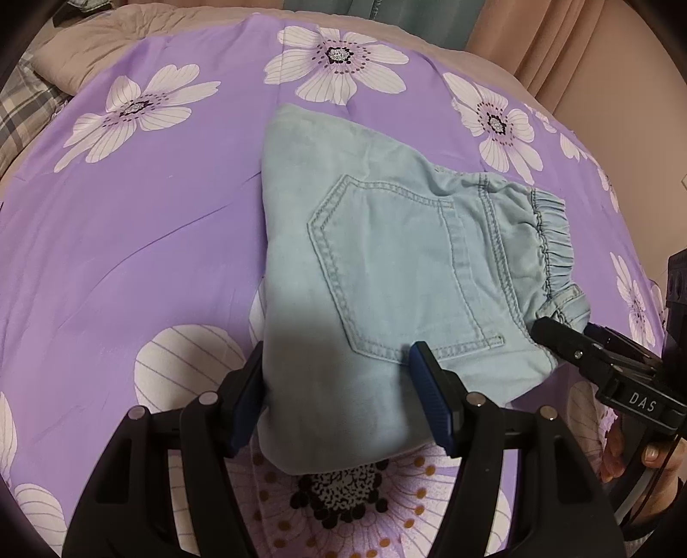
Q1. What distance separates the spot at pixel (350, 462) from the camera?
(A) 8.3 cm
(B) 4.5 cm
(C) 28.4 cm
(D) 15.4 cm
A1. (A)

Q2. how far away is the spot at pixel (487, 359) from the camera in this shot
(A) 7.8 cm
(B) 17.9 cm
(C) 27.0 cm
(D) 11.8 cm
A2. (D)

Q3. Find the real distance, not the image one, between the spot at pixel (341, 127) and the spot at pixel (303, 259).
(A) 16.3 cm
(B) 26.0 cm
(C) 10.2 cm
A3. (C)

